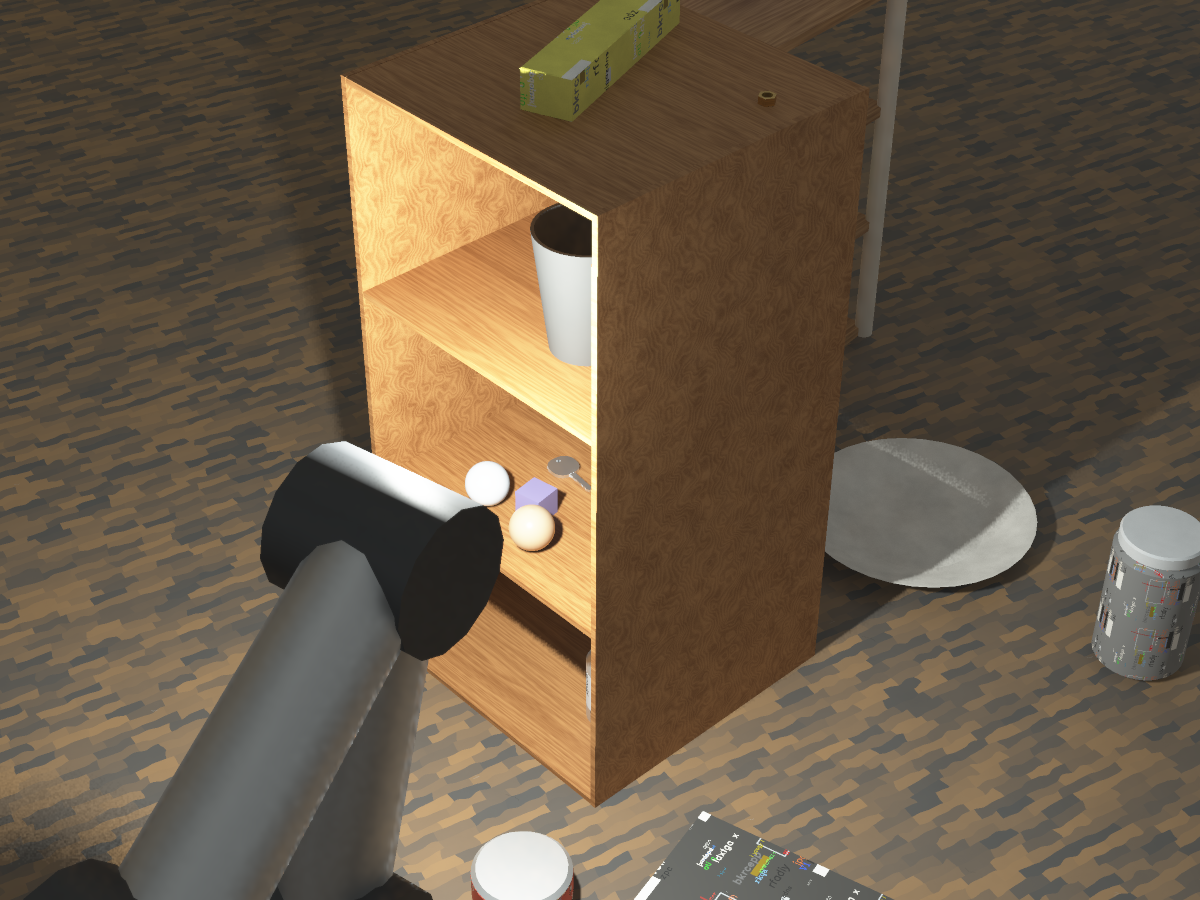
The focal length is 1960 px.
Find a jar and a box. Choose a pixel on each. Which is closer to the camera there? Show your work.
Jar: pixel (1149, 593), depth: about 177.6 cm
Box: pixel (593, 55), depth: about 147.4 cm
Depths: 147.4 < 177.6
Closer: box
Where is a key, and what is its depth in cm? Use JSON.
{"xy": [567, 470], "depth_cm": 176.3}
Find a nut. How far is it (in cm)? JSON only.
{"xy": [767, 98], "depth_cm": 148.2}
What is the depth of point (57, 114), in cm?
274.2
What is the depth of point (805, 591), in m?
1.803
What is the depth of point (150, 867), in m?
1.083
